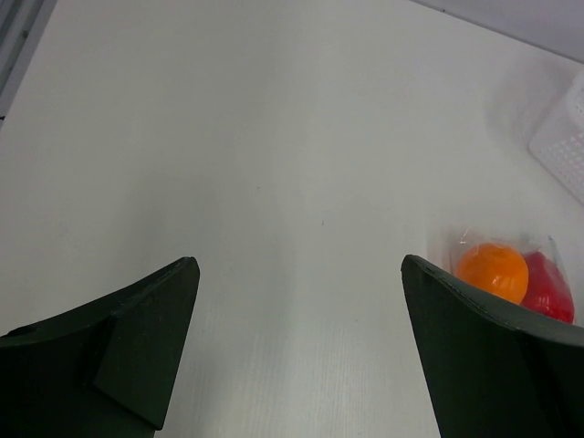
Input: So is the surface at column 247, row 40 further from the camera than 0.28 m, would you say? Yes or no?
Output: yes
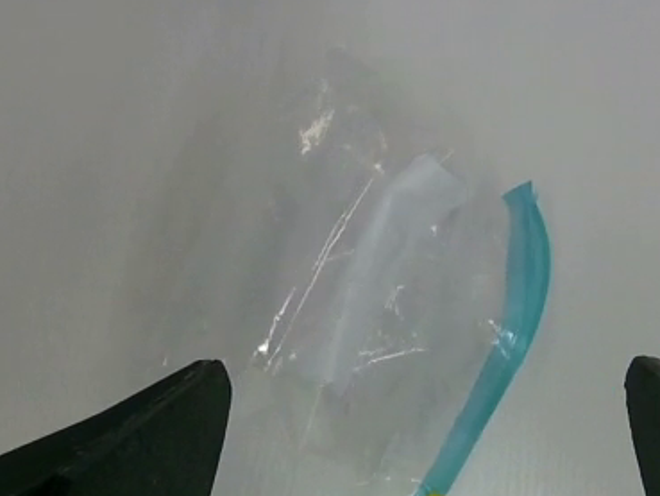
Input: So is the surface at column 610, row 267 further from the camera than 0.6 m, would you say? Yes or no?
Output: no
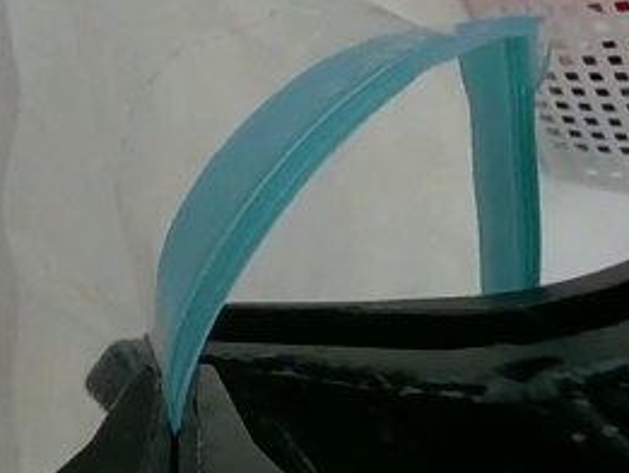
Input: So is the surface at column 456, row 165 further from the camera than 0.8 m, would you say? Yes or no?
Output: no
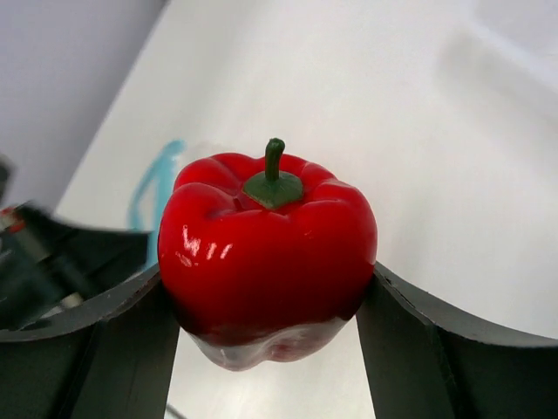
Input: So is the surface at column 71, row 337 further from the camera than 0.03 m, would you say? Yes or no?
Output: yes
